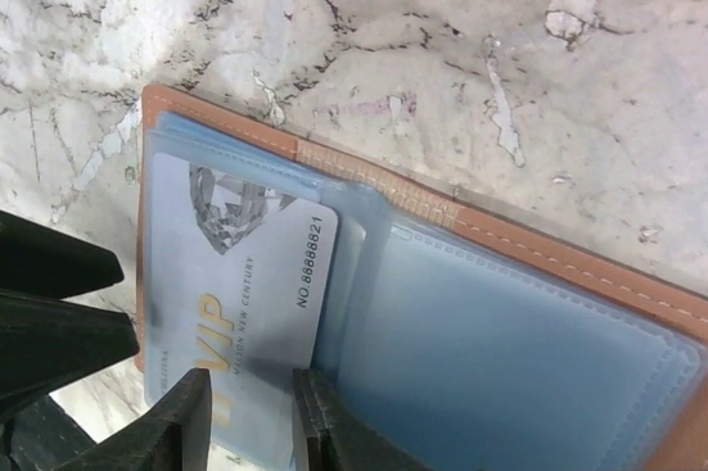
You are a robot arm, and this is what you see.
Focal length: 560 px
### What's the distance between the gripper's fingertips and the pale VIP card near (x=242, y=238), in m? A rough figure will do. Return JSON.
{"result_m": 0.04}

